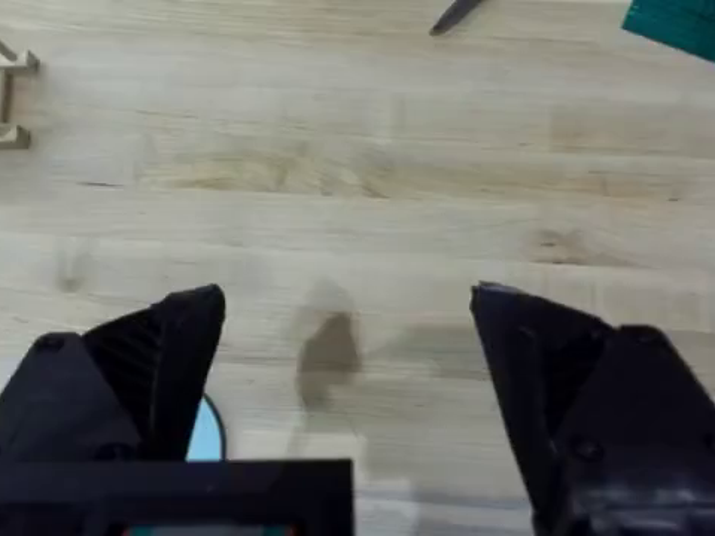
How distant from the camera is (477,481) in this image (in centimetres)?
39.3

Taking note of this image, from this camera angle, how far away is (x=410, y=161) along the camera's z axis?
0.437 m

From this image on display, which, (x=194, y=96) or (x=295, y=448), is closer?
(x=295, y=448)

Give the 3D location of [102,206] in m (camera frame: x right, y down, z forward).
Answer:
(-0.207, -0.050, 0.435)

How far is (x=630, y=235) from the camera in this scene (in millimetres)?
424

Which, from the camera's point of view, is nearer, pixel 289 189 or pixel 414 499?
pixel 414 499

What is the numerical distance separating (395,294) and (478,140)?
14.2cm

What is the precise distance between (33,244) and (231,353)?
18.5 cm

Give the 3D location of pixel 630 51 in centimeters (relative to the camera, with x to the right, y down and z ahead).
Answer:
(22.5, -17.9, 45.1)

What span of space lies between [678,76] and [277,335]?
15.12 inches

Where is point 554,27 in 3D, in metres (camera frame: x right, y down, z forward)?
(0.165, -0.202, 0.457)

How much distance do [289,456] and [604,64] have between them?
0.399 m

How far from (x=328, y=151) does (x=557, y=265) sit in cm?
20.1

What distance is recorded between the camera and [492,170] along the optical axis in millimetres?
435

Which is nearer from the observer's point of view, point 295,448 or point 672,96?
point 295,448

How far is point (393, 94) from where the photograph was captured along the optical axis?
0.448 m

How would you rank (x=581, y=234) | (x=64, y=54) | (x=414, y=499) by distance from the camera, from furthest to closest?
(x=64, y=54) → (x=581, y=234) → (x=414, y=499)

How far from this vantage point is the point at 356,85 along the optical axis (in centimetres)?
45.0

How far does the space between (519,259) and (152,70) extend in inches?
13.40

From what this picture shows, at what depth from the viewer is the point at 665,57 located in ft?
1.476

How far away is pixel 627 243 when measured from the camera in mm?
422

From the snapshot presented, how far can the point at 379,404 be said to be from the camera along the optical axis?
404 mm

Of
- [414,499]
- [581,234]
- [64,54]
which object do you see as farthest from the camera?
[64,54]
